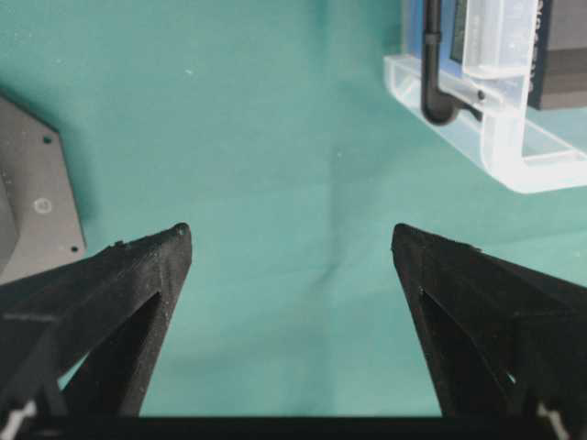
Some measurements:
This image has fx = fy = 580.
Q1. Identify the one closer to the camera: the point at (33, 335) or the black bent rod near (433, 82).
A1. That's the point at (33, 335).

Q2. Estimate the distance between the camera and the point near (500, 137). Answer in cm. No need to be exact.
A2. That's 27cm.

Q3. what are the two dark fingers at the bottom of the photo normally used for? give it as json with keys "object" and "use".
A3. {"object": "gripper fingers", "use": "grasping and holding objects"}

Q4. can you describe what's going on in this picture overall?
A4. it's a view down onto a mostly bare green surface, with two dark gripper fingers coming in from the bottom corners. a clear plastic piece with a black bent rod sits at the top right, next to something dark with markings on it. on the left edge there's a grey metal plate with screws or holes in it, and nothing is being held between the fingers.

